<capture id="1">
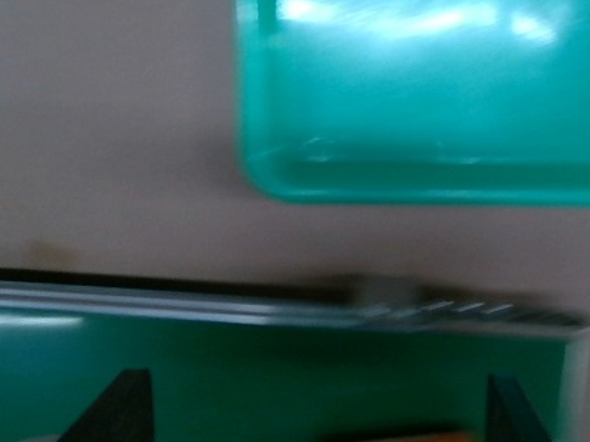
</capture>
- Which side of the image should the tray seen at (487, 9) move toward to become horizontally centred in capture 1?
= left
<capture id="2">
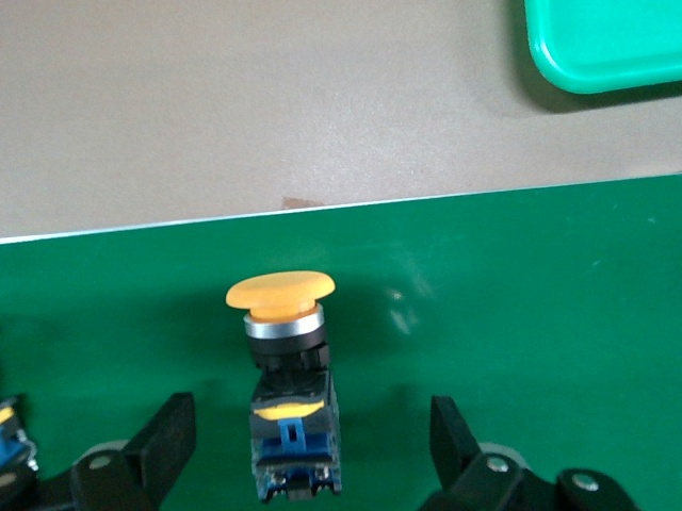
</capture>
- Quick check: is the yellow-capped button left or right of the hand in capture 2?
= left
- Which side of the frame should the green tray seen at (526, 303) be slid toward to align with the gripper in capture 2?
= left
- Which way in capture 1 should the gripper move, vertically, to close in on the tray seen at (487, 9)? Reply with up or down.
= up
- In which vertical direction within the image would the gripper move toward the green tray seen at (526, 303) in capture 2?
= up
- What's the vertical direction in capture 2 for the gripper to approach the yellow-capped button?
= up
